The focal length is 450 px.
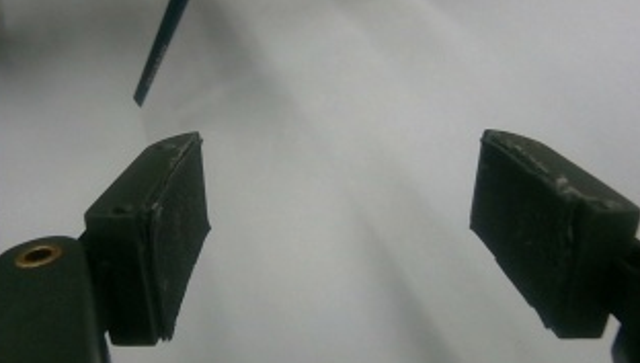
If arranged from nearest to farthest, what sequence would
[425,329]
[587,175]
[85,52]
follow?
[587,175]
[425,329]
[85,52]

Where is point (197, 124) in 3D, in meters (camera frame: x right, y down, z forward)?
(-0.063, -0.030, 0.228)

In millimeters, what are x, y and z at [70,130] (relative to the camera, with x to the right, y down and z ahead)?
(-140, -29, 245)

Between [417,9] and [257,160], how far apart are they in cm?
12.1

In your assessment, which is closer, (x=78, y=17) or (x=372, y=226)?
(x=372, y=226)

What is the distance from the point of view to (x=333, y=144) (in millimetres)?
203

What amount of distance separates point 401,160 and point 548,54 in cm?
8.7

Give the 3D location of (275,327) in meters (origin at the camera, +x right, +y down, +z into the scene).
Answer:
(-0.016, 0.054, 0.165)

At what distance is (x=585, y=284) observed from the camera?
2.99 inches

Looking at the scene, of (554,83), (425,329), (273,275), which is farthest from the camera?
(554,83)

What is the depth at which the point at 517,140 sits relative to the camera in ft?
0.313

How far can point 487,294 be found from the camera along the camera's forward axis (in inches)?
6.15

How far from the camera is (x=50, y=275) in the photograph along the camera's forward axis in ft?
0.215

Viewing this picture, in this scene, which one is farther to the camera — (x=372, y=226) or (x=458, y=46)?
(x=458, y=46)

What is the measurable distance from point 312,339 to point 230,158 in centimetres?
9.3

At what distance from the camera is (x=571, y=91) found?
193mm

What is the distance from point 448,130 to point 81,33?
0.816 feet

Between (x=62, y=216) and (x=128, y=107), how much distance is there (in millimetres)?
69

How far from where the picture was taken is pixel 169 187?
80 mm

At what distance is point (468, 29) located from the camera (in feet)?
0.735

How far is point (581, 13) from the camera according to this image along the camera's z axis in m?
0.215

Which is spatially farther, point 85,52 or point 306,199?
point 85,52
